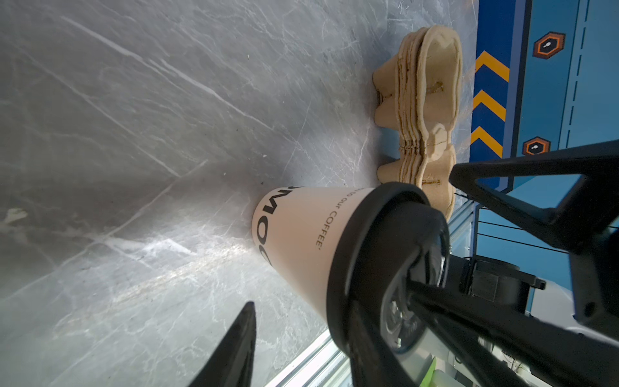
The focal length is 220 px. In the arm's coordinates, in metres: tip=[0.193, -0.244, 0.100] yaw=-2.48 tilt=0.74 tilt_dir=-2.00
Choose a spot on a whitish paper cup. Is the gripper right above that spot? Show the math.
Whitish paper cup: pixel (301, 241)
Spot straight below the gripper: (226, 244)
Offset right in the image ≈ 0.015 m
Offset up in the image ≈ 0.021 m
Image right, in the arm's axes = (cos(yaw), sin(yaw)) = (cos(-2.48), sin(-2.48)) = (-0.789, -0.614)
Image up, in the arm's axes = (-sin(yaw), cos(yaw)) = (0.614, -0.789)
Move = offset right × image right + offset up × image up = 0.015 × (-0.789, -0.614) + 0.021 × (0.614, -0.789) = (0.001, -0.026) m
Target = tip + move = (0.193, -0.244) + (0.001, -0.026) = (0.194, -0.270) m
Distance to move = √(0.001² + (-0.026)²) = 0.026 m
Lined up (within 0.02 m)? 0.026 ≥ 0.02, so no
